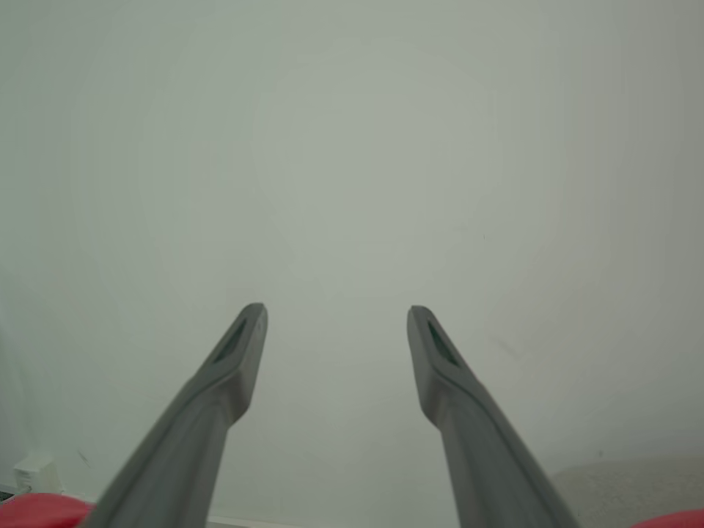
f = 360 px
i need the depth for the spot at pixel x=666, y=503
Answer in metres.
0.309 metres.
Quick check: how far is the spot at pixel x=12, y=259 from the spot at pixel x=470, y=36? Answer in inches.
37.5 inches.
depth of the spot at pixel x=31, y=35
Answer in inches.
24.5 inches.
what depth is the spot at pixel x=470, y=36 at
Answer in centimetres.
48.6 centimetres.
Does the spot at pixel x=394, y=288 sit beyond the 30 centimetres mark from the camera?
Yes.
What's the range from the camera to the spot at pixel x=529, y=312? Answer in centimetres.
51.7 centimetres.
